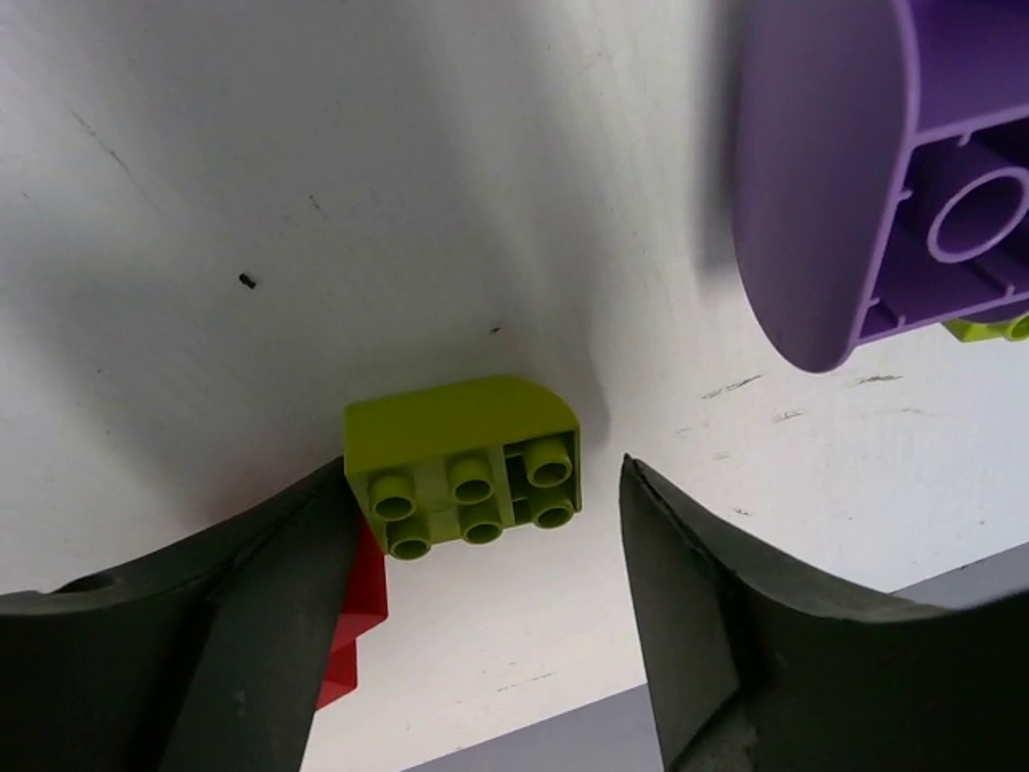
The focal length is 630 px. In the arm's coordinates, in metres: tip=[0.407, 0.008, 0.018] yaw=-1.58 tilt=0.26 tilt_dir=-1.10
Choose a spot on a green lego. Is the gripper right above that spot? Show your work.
Green lego: pixel (473, 459)
Where the gripper would land: (488, 465)
Offset right in the picture ≈ -0.005 m
Offset up in the picture ≈ 0.021 m
Picture right, in the arm's axes = (cos(yaw), sin(yaw)) = (cos(-1.58), sin(-1.58)) = (-0.009, -1.000)
Picture up, in the arm's axes = (-sin(yaw), cos(yaw)) = (1.000, -0.009)
Move = offset right × picture right + offset up × picture up = -0.005 × (-0.009, -1.000) + 0.021 × (1.000, -0.009) = (0.021, 0.005) m
Goal = tip + move = (0.407, 0.008) + (0.021, 0.005) = (0.428, 0.013) m
Distance to move = √(0.021² + 0.005²) = 0.022 m
Lined up (within 0.02 m)? 0.022 ≥ 0.02, so no
